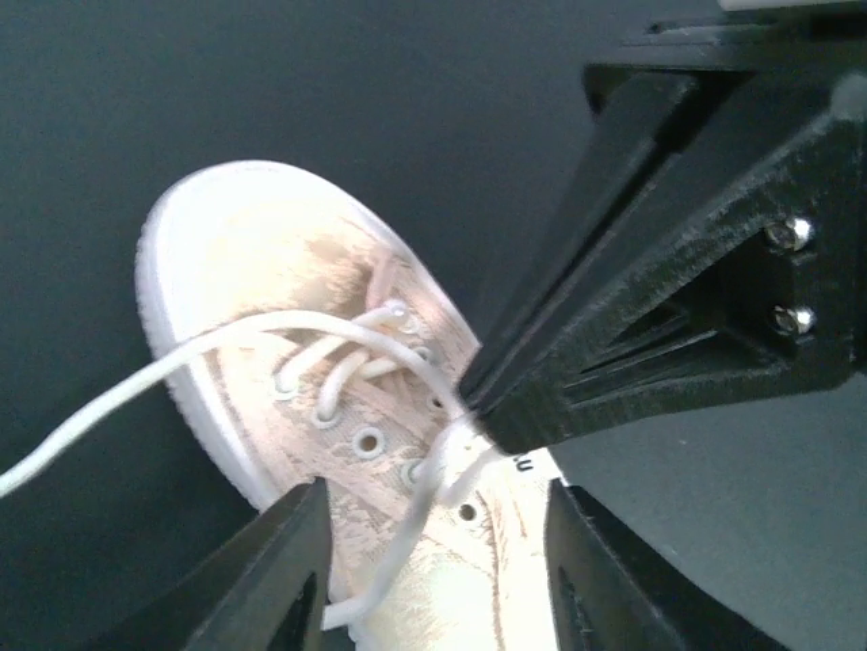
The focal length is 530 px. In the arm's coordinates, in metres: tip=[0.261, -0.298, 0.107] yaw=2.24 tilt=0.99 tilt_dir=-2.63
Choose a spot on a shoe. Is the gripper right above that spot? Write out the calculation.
Shoe: pixel (258, 271)
Spot straight below the gripper: (399, 544)
Error right in the picture ≈ -0.048 m
Error up in the picture ≈ 0.084 m
Picture right, in the arm's axes = (cos(yaw), sin(yaw)) = (cos(2.24), sin(2.24)) = (-0.620, 0.784)
Picture up, in the arm's axes = (-sin(yaw), cos(yaw)) = (-0.784, -0.620)
Move = error right × picture right + error up × picture up = -0.048 × (-0.620, 0.784) + 0.084 × (-0.784, -0.620) = (-0.036, -0.090) m
Target = tip + move = (0.261, -0.298) + (-0.036, -0.090) = (0.225, -0.388) m
Length of the move = √((-0.036)² + (-0.090)²) = 0.097 m
Lined up (within 0.02 m)? 0.097 ≥ 0.02, so no
